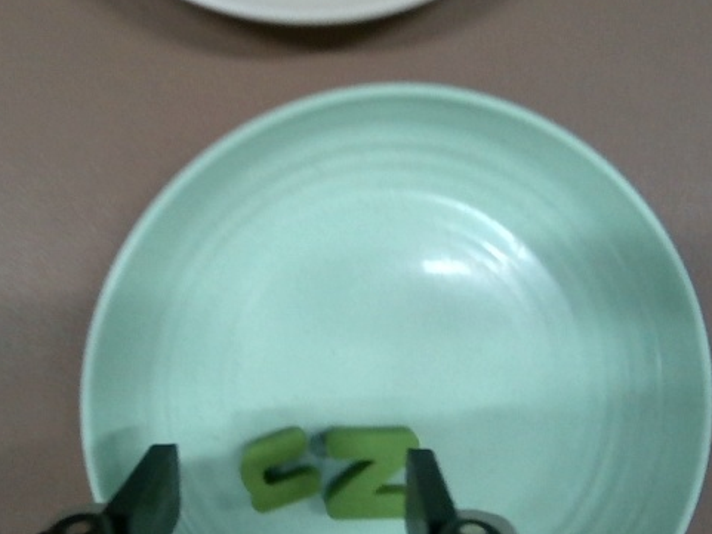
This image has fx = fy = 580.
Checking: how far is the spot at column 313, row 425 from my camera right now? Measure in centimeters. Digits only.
19.7
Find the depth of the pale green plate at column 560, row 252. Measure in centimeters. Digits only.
20.1
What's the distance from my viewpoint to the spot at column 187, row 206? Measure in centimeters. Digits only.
17.6
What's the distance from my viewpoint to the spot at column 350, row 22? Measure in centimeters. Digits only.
20.5
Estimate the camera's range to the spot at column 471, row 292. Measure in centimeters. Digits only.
20.3
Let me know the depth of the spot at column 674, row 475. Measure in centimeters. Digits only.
18.9
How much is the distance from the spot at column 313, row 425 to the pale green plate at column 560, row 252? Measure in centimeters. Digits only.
10.4
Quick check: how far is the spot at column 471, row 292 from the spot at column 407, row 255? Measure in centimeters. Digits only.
2.6
